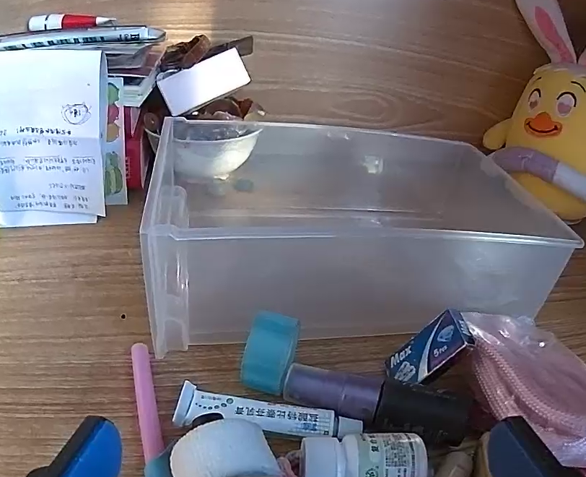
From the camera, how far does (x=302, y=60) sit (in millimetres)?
430

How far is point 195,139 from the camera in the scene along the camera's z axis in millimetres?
330

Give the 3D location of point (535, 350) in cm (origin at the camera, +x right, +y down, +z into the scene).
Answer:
(13.3, 5.8, 21.1)

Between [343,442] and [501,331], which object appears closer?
[343,442]

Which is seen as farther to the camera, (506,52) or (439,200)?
(506,52)

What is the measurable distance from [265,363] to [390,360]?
0.251 ft

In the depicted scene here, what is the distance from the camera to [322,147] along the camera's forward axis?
0.345 metres

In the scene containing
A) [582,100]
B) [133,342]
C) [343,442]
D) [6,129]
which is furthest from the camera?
[582,100]

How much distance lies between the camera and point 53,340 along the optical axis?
220 millimetres

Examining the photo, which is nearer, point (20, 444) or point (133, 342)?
point (20, 444)

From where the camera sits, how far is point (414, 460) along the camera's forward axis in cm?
15.4

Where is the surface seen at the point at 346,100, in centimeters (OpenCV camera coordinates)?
(5.6, -14.9, 46.1)

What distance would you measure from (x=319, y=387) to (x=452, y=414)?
6.3cm

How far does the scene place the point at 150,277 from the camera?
191mm

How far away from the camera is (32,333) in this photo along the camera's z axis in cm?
22.1

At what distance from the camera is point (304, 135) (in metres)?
0.337

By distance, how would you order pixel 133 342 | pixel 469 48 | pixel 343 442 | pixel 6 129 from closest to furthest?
pixel 343 442 → pixel 133 342 → pixel 6 129 → pixel 469 48

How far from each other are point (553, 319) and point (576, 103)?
0.235m

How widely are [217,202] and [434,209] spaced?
0.631 ft

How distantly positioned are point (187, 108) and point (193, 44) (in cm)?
6.1

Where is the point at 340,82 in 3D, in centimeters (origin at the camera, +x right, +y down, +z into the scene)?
(5.0, -16.6, 45.0)

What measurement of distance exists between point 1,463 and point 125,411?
0.226ft

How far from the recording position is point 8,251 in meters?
0.284
